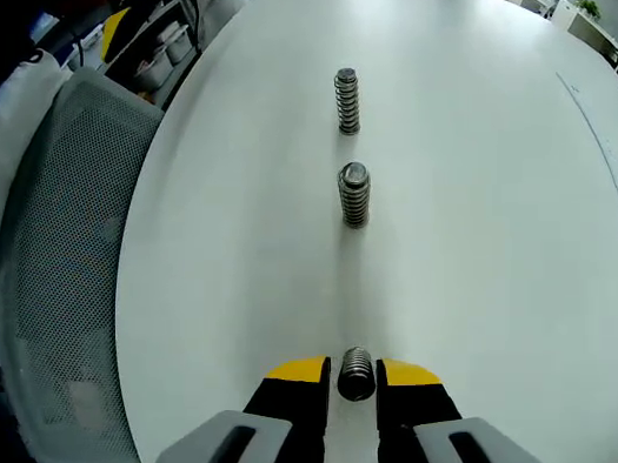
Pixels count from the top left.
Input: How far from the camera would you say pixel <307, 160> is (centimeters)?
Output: ~18.7 centimeters
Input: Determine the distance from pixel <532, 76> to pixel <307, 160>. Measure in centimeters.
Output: ~33.9 centimeters
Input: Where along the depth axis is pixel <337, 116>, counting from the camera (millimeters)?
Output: ~197 millimeters
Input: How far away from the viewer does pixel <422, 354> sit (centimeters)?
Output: ~13.1 centimeters
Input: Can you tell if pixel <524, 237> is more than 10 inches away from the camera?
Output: no
